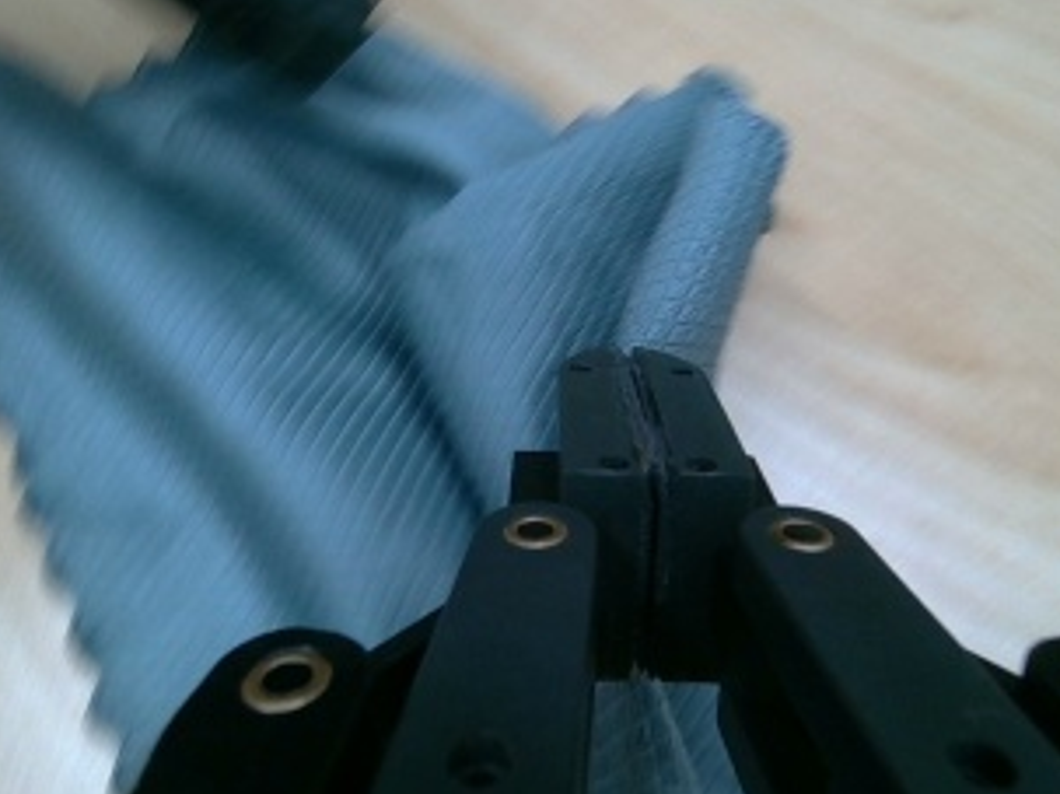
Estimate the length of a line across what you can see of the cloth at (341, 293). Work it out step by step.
Actual size ≈ 16.0 cm
Edges: (9, 430), (767, 119)
Size in the image = √((767 - 9)² + (430 - 119)²) = 819 px
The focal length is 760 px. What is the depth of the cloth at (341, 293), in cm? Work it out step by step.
Distance from the camera = focal length × actual size / size in the image = 760 × 16.0 / 819 = 14.8 cm
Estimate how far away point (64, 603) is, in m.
0.130
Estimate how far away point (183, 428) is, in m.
0.138
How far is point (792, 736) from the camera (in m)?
0.064
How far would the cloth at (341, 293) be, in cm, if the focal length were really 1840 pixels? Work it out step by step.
Distance from the camera = focal length × actual size / size in the image = 1840 × 16.0 / 819 = 35.9 cm
